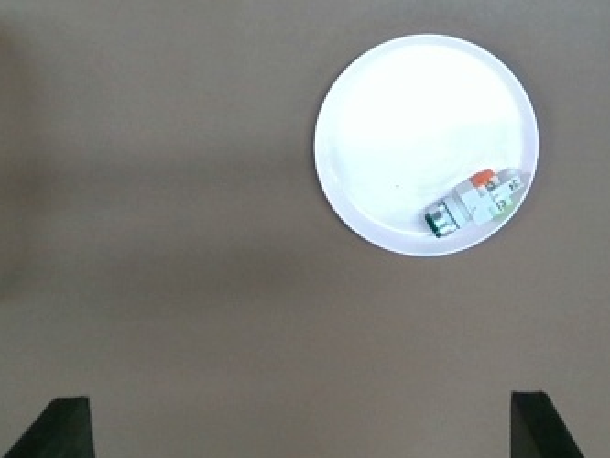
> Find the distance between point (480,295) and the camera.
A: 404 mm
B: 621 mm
B
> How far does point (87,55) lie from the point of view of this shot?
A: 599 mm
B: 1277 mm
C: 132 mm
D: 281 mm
A
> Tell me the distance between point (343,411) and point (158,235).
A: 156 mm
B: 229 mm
B
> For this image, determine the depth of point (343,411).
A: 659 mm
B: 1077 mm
A
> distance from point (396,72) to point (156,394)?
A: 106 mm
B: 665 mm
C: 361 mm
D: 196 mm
C
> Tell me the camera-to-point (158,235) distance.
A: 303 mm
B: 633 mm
B
